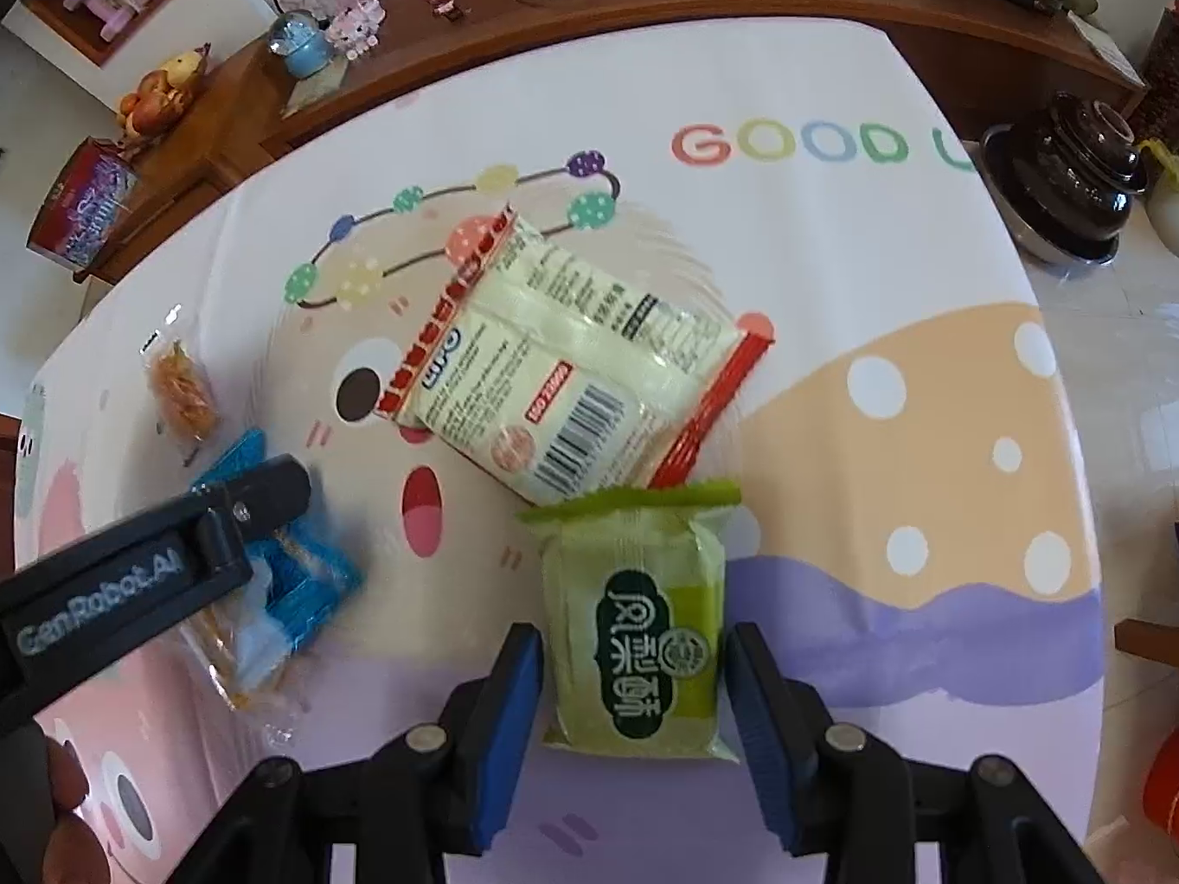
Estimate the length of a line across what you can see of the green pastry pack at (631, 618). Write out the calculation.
Actual size ≈ 3.7 cm
Opposite edges: (549, 617), (723, 620)
Size in pixels = √((723 − 549)² + (620 − 617)²) = 174 px
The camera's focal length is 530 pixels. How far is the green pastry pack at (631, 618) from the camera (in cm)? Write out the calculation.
Distance = focal length × actual size ÷ size in pixels = 530 × 3.7 ÷ 174 = 11.3 cm
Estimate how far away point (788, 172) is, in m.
0.136
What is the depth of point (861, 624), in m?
0.121
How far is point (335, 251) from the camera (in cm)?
15.7
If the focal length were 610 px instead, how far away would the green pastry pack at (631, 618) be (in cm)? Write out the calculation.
Distance = focal length × actual size ÷ size in pixels = 610 × 3.7 ÷ 174 = 13.0 cm
